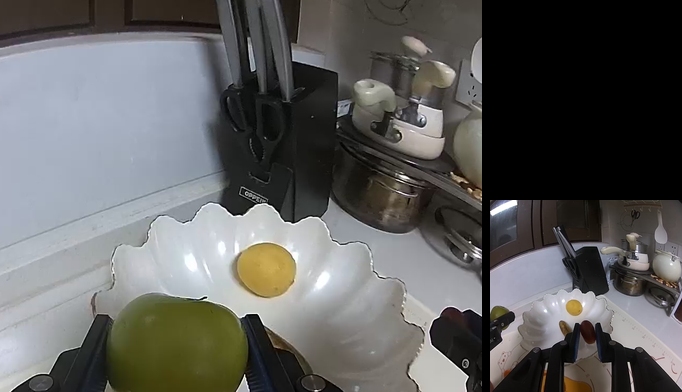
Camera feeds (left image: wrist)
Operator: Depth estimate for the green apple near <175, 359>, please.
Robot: Somewhere near 0.078 meters.
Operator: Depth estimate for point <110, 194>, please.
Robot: Somewhere near 0.342 meters.
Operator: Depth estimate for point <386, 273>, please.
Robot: Somewhere near 0.426 meters.
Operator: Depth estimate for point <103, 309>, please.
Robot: Somewhere near 0.217 meters.
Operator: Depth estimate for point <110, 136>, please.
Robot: Somewhere near 0.314 meters.
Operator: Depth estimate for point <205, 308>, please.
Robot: Somewhere near 0.094 meters.
